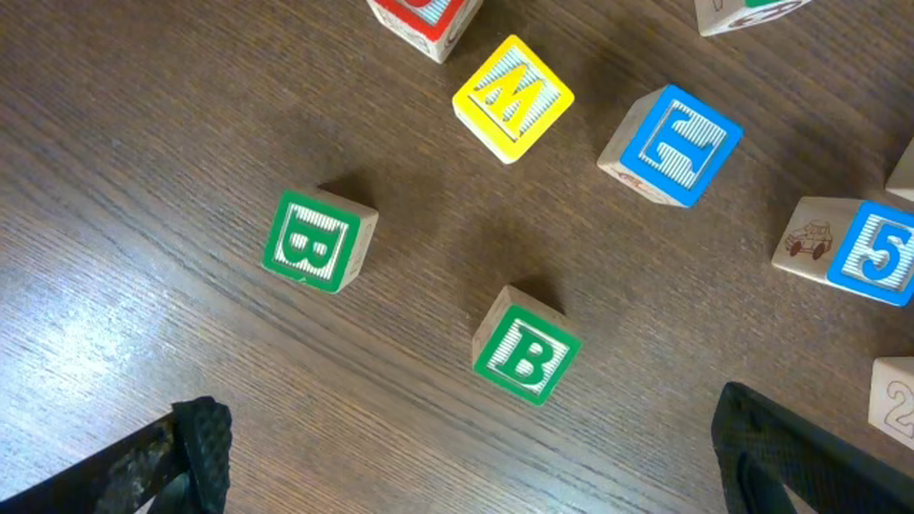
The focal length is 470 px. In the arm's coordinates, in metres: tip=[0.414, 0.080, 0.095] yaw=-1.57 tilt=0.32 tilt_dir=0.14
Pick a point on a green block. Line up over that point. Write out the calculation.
Green block: pixel (524, 343)
Where the gripper would land: (466, 304)
Offset right in the picture: about 0.022 m
Offset up in the picture: about -0.007 m
Picture right, in the arm's axes = (cos(yaw), sin(yaw)) = (cos(-1.57), sin(-1.57)) = (0.001, -1.000)
Picture up, in the arm's axes = (-sin(yaw), cos(yaw)) = (1.000, 0.001)
Move = offset right * picture right + offset up * picture up = 0.022 * (0.001, -1.000) + (-0.007) * (1.000, 0.001) = (-0.007, -0.022) m
New position = tip + move = (0.414, 0.080) + (-0.007, -0.022) = (0.407, 0.058) m
Distance to move = sqrt((-0.007)^2 + (-0.022)^2) = 0.023 m
Lined up before moving (within 0.02 m)? 0.023 >= 0.02, so no
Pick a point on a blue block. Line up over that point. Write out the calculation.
Blue block: pixel (677, 152)
Where the gripper would land: (466, 304)
Offset right in the picture: about 0.070 m
Offset up in the picture: about 0.061 m
Picture right, in the arm's axes = (cos(yaw), sin(yaw)) = (cos(-1.57), sin(-1.57)) = (0.001, -1.000)
Picture up, in the arm's axes = (-sin(yaw), cos(yaw)) = (1.000, 0.001)
Move = offset right * picture right + offset up * picture up = 0.070 * (0.001, -1.000) + 0.061 * (1.000, 0.001) = (0.061, -0.070) m
New position = tip + move = (0.414, 0.080) + (0.061, -0.070) = (0.475, 0.010) m
Distance to move = sqrt(0.061^2 + (-0.070)^2) = 0.093 m
Lined up before moving (within 0.02 m)? 0.093 >= 0.02, so no
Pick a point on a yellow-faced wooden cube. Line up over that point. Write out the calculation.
Yellow-faced wooden cube: pixel (511, 99)
Where the gripper would land: (466, 304)
Offset right in the picture: about 0.015 m
Offset up in the picture: about 0.078 m
Picture right, in the arm's axes = (cos(yaw), sin(yaw)) = (cos(-1.57), sin(-1.57)) = (0.001, -1.000)
Picture up, in the arm's axes = (-sin(yaw), cos(yaw)) = (1.000, 0.001)
Move = offset right * picture right + offset up * picture up = 0.015 * (0.001, -1.000) + 0.078 * (1.000, 0.001) = (0.078, -0.015) m
New position = tip + move = (0.414, 0.080) + (0.078, -0.015) = (0.492, 0.065) m
Distance to move = sqrt(0.078^2 + (-0.015)^2) = 0.079 m
Lined up before moving (within 0.02 m)? 0.079 >= 0.02, so no
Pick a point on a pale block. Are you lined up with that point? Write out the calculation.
Pale block: pixel (893, 370)
Where the gripper would land: (466, 304)
Offset right in the picture: about 0.173 m
Offset up in the picture: about -0.021 m
Picture right, in the arm's axes = (cos(yaw), sin(yaw)) = (cos(-1.57), sin(-1.57)) = (0.001, -1.000)
Picture up, in the arm's axes = (-sin(yaw), cos(yaw)) = (1.000, 0.001)
Move = offset right * picture right + offset up * picture up = 0.173 * (0.001, -1.000) + (-0.021) * (1.000, 0.001) = (-0.021, -0.173) m
New position = tip + move = (0.414, 0.080) + (-0.021, -0.173) = (0.393, -0.093) m
Distance to move = sqrt((-0.021)^2 + (-0.173)^2) = 0.174 m
Lined up (within 0.02 m)? 0.174 >= 0.02, so no
